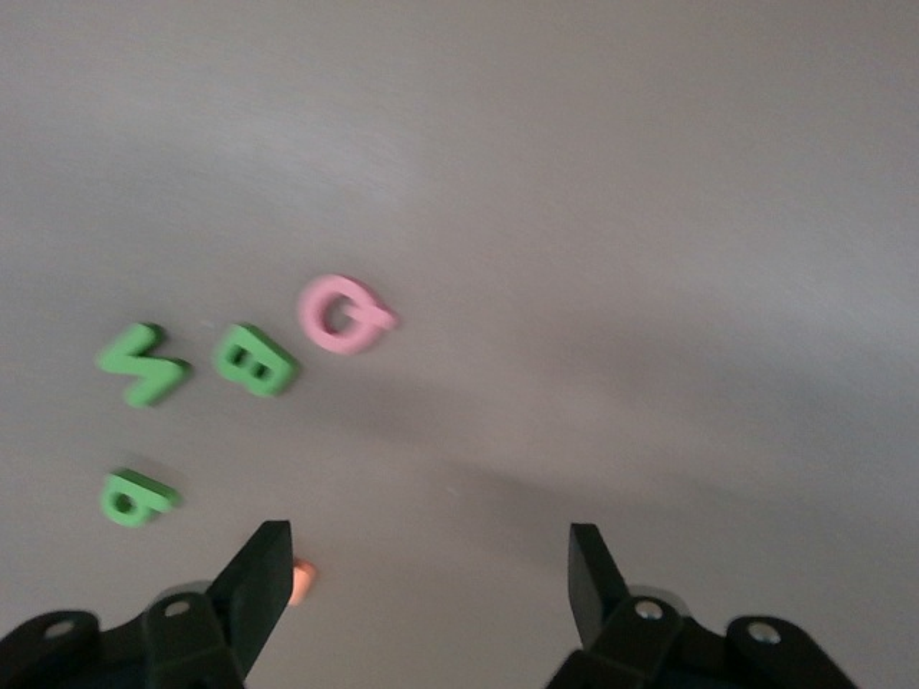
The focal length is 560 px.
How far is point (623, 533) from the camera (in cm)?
25.1
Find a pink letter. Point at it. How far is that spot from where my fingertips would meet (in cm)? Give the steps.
Where the fingertips would meet: pixel (429, 561), depth: about 16.4 cm
Pink letter: pixel (343, 312), depth: about 24.6 cm
Forward = object depth - fingertip depth = 24.6 - 16.4 = 8.2 cm
Right of the fingertips: about -4.3 cm
Down from the fingertips: about -7.9 cm
Total distance = sqrt(forward^2 + right^2 + down^2) = sqrt(8.2^2 + (-4.3)^2 + (-7.9)^2) = 12.2 cm
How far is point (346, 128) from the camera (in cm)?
23.4
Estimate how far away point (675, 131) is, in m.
0.221
